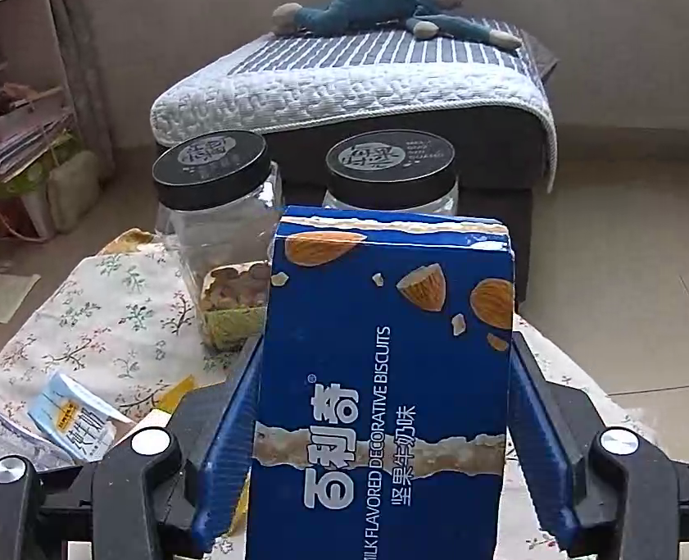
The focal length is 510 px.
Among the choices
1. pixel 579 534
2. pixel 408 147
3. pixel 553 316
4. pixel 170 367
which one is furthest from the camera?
pixel 553 316

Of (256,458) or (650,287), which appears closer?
(256,458)

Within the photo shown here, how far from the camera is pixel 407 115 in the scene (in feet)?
1.88

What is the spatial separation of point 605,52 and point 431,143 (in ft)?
3.16

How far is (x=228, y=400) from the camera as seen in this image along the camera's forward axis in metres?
0.09

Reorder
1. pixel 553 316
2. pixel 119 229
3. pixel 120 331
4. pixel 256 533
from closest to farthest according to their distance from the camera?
pixel 256 533
pixel 120 331
pixel 553 316
pixel 119 229

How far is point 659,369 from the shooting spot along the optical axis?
0.65 m

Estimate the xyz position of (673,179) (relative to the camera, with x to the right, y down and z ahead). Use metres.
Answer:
(0.807, -0.230, 1.038)

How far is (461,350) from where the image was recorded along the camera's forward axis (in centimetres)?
10.4

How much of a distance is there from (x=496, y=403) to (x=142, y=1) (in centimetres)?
136.8

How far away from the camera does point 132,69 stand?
4.034ft

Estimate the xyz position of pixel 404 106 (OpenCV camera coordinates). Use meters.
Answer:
(0.069, -0.204, 0.572)

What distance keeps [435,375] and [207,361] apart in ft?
1.16

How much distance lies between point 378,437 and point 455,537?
0.03 m

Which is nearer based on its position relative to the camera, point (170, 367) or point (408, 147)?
point (408, 147)

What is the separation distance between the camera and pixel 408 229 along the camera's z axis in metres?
0.11

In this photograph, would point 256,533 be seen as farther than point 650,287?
No

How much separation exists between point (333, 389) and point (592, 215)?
3.370 feet

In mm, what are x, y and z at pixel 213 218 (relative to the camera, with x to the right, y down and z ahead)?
(-93, -42, 349)

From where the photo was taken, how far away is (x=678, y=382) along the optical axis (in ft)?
2.03

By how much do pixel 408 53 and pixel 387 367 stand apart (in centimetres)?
65.7

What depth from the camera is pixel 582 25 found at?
0.98m

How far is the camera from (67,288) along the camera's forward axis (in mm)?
533
